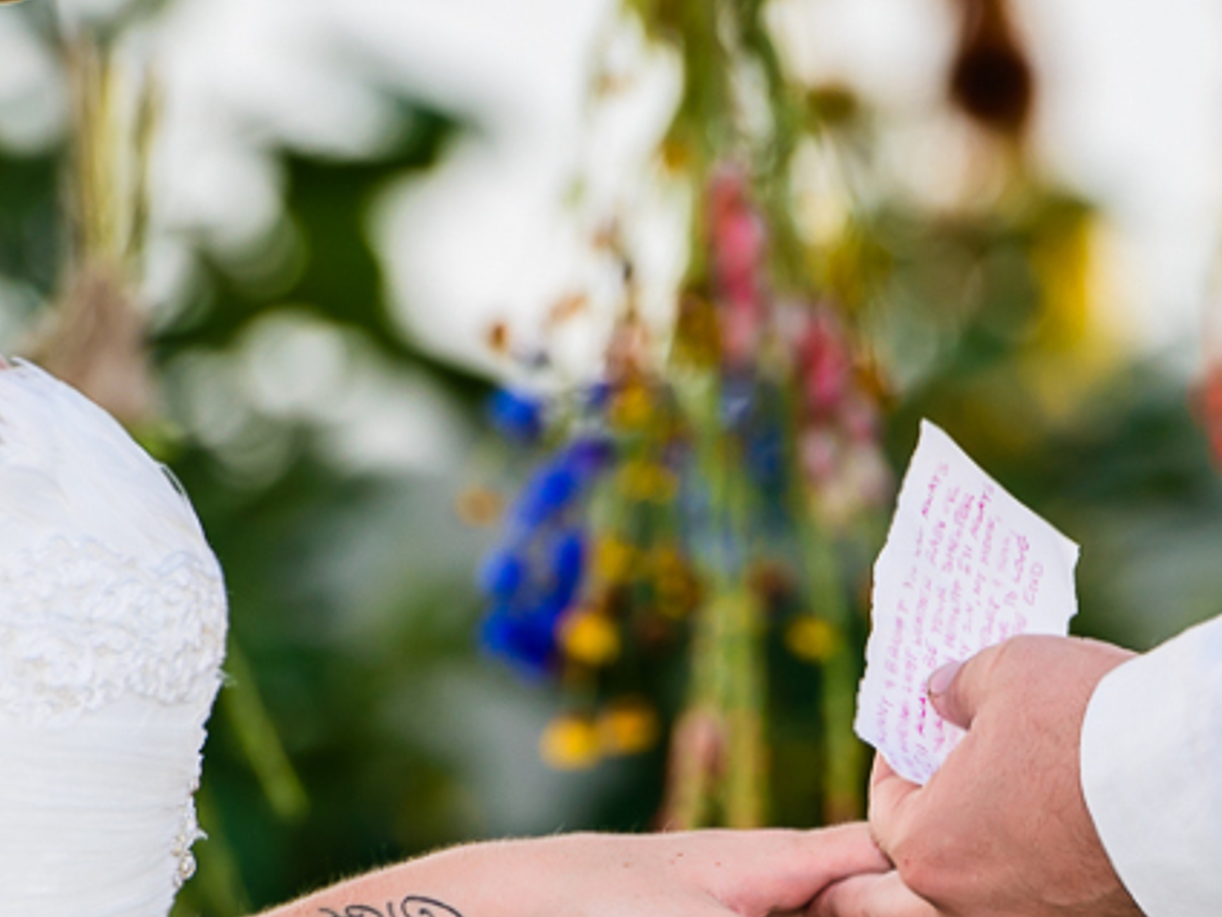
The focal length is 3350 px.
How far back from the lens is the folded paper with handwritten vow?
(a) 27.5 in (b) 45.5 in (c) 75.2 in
(b)
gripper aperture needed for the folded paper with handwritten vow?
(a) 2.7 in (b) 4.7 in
(a)
